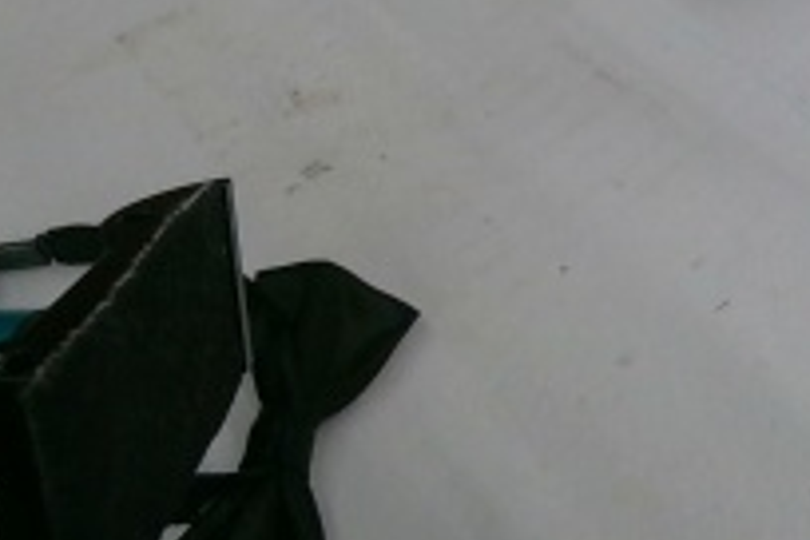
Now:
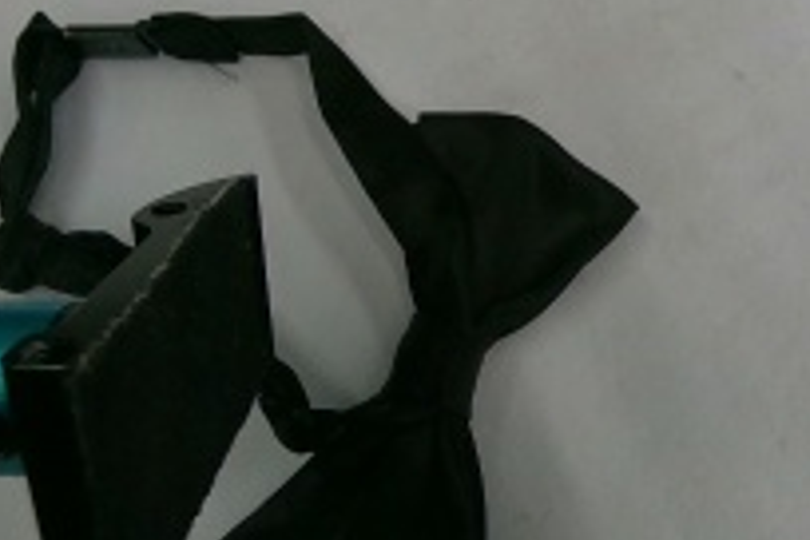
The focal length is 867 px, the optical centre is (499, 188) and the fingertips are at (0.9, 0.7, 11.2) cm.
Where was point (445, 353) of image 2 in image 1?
[284, 426]
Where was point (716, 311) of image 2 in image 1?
[487, 380]
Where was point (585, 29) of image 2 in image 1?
[376, 204]
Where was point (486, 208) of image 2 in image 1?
[306, 325]
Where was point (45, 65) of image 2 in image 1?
out of view
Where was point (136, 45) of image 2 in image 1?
[35, 255]
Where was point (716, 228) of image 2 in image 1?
[480, 323]
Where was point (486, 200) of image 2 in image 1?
[305, 320]
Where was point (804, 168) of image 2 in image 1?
[539, 274]
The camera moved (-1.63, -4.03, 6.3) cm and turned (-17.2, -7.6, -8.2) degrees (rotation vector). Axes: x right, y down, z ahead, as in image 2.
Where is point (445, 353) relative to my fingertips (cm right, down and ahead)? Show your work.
Same point in image 1: (284, 426)
Lens distortion: small
Without the rotation = (284, 426) rotated by (17.2, 7.6, 8.2) degrees = (396, 135)
Disparity in y = 135 - 353 = -218 px
Pixels from centre = 135 - 188 = -53 px
Depth = (focal length × move down - pixels from centre × move ahead) / disparity = (867 × (-4.03) - (-53) × 6.3) / (-218) = (-3494.01 - (-333.9)) / (-218) = -3160.11 / (-218) = 14.5 cm
Right of the camera = (x - centre x) × depth / focal length = (445 - 499) × 14.5 / 867 = -0.9 cm
Down from the camera = (y - centre y) × depth / focal length = (353 - 188) × 14.5 / 867 = 2.8 cm
From the fingertips = (right, down, depth) - fingertips = (-0.9, 2.8, 14.5) - (0.9, 0.7, 11.2) = (-1.8, 2.1, 3.3) cm
Between the fingers? no
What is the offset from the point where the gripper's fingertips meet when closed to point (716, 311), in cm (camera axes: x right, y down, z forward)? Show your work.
Same point in image 1: (487, 380)
Lens distortion: small
Without the rotation = (487, 380) rotated by (17.2, 7.6, 8.2) degrees = (594, 122)
Disparity in y = 122 - 311 = -189 px
Pixels from centre = 122 - 188 = -66 px
Depth = (focal length × move down - pixels from centre × move ahead) / disparity = (867 × (-4.03) - (-66) × 6.3) / (-189) = (-3494.01 - (-415.8)) / (-189) = -3078.21 / (-189) = 16.3 cm
Right of the camera = (x - centre x) × depth / focal length = (716 - 499) × 16.3 / 867 = 4.1 cm
Down from the camera = (y - centre y) × depth / focal length = (311 - 188) × 16.3 / 867 = 2.3 cm
From the fingertips = (right, down, depth) - fingertips = (4.1, 2.3, 16.3) - (0.9, 0.7, 11.2) = (3.2, 1.6, 5.1) cm
Between the fingers? no
